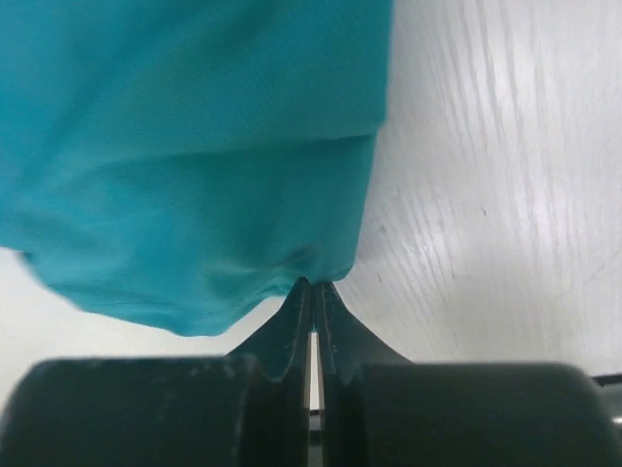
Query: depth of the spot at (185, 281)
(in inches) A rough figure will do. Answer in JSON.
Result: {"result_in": 6}
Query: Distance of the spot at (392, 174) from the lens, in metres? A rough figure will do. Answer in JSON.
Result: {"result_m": 0.13}
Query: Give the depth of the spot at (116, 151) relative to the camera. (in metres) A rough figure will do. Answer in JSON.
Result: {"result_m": 0.12}
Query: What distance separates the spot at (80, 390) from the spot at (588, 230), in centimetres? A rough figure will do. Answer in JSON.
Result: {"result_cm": 15}
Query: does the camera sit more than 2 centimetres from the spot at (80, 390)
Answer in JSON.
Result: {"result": true}
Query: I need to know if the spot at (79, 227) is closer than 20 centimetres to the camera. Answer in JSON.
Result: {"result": true}
